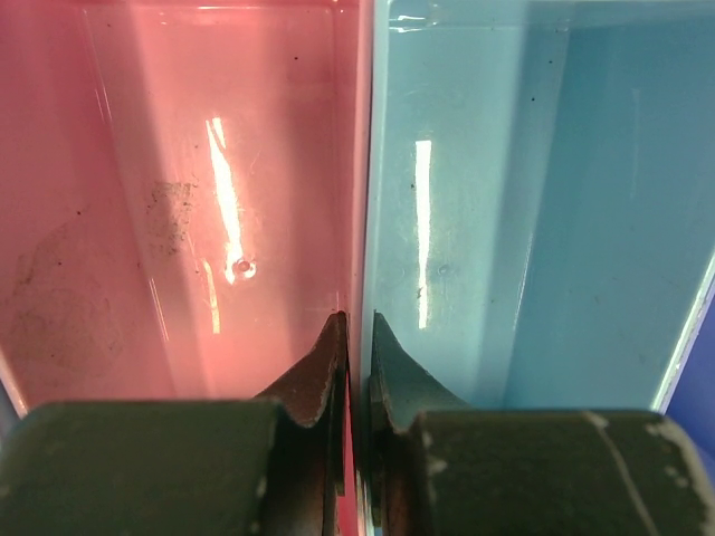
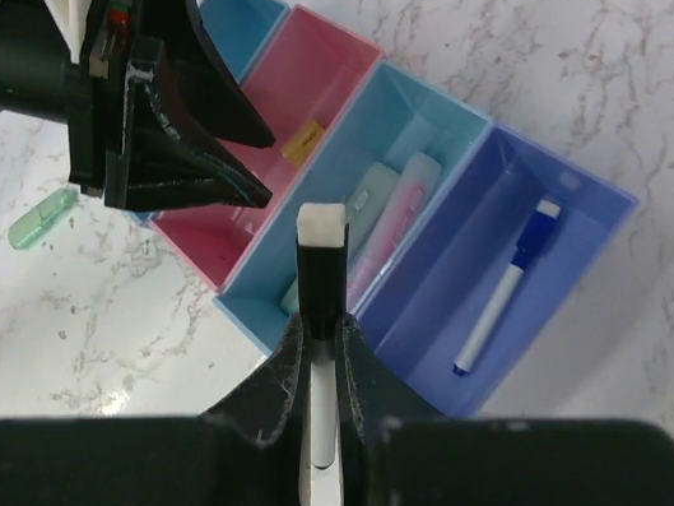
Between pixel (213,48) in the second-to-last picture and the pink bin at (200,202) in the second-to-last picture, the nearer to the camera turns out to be pixel (213,48) in the second-to-last picture.
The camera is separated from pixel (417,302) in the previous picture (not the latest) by 18.2 centimeters.
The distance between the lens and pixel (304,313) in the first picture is 17.2 centimeters.
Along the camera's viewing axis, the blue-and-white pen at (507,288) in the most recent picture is 28.3 centimeters out.
